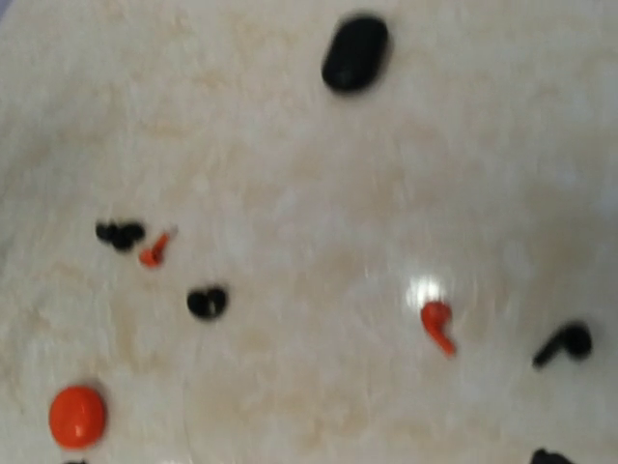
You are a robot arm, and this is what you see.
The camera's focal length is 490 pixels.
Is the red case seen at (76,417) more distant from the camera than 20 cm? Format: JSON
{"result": true}
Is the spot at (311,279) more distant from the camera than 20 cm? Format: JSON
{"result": true}
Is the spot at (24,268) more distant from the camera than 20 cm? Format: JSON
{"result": true}
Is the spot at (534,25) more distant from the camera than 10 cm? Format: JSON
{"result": true}
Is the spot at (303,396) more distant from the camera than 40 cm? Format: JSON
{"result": false}
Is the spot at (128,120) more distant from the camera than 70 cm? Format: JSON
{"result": false}
